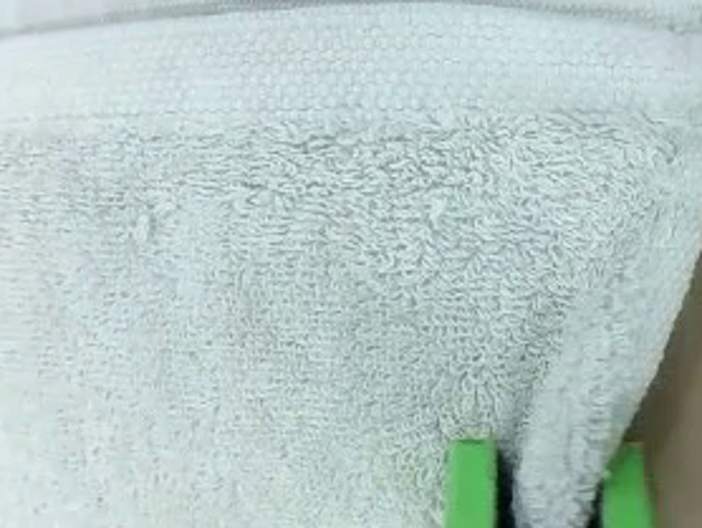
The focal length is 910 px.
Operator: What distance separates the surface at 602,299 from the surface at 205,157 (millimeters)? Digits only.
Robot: 75
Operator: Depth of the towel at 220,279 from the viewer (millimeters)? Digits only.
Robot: 169
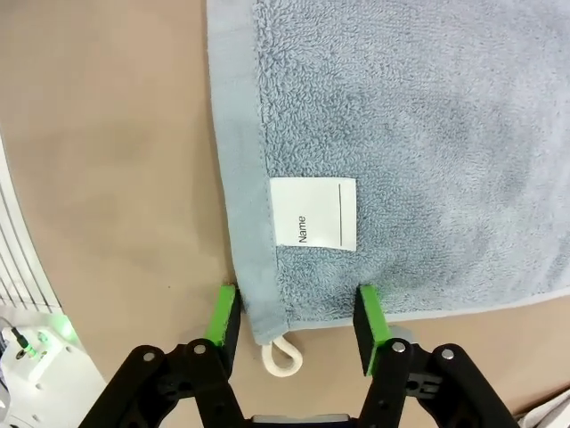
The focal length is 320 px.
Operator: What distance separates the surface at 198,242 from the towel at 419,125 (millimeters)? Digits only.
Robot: 105
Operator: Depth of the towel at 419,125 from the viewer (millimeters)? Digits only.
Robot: 115
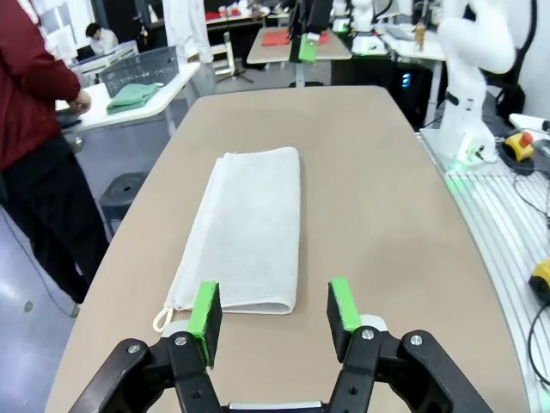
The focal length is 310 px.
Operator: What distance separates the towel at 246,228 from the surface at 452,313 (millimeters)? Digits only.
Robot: 323
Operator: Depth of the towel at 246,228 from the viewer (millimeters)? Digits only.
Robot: 482
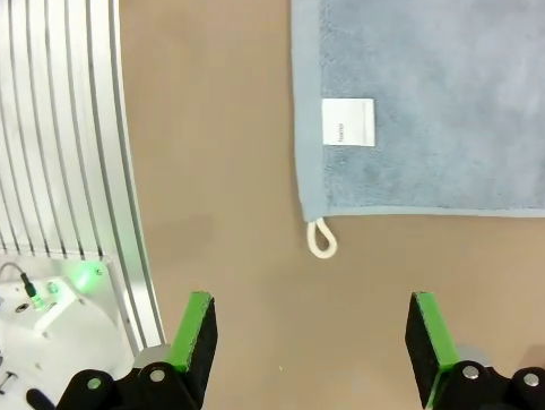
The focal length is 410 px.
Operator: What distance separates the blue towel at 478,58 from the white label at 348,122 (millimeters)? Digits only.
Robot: 99
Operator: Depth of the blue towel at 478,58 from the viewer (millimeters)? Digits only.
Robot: 234
